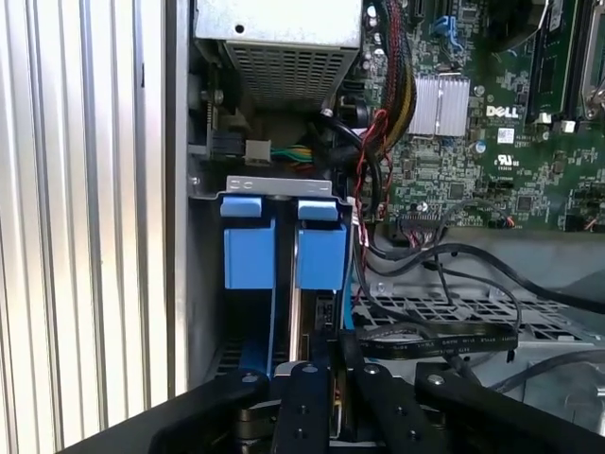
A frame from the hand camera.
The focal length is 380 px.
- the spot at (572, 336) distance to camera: 0.243 m
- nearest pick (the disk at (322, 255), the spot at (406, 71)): The disk at (322, 255)
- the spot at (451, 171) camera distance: 0.297 m
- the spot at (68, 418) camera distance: 0.330 m
